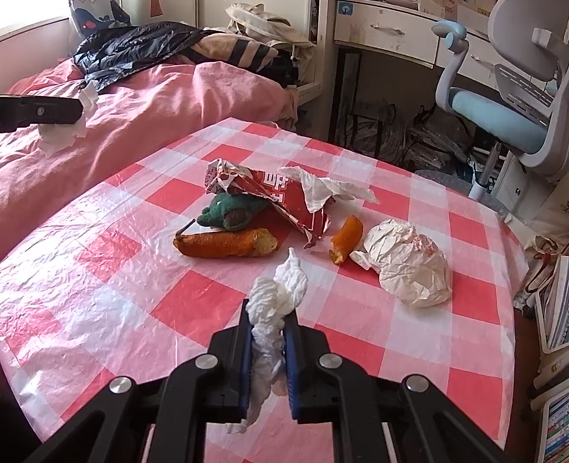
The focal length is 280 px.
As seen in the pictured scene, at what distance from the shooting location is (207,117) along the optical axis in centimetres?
47.6

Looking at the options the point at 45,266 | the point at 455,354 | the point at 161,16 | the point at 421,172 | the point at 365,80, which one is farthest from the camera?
the point at 365,80

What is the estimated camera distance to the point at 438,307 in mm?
210

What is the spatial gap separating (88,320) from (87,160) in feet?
0.850

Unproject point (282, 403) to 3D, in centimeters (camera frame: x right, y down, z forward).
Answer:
(0.0, 10.5, 14.8)

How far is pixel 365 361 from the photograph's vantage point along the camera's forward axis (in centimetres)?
17.4

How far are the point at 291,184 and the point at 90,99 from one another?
21.3 centimetres

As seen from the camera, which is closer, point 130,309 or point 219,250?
point 130,309

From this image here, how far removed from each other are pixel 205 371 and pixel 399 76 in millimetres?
1659

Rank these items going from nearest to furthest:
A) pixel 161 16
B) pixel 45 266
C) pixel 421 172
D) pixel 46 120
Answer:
pixel 46 120 → pixel 45 266 → pixel 421 172 → pixel 161 16

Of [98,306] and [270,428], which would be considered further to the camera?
[98,306]

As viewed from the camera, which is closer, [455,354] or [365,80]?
[455,354]

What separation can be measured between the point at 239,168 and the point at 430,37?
0.995m

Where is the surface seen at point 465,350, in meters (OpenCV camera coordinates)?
(0.149, 0.094, 0.176)

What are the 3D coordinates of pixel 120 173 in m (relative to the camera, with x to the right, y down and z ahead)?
(-0.224, -0.082, 0.330)

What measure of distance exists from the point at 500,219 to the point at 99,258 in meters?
0.508

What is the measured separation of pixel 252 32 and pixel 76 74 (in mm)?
743

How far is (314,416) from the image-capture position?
2.53 inches

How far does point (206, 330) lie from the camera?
7.22 inches

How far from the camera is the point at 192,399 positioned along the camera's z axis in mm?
59

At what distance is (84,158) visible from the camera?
0.313 meters

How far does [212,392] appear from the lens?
67 mm

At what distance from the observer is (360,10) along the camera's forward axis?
2.585 ft
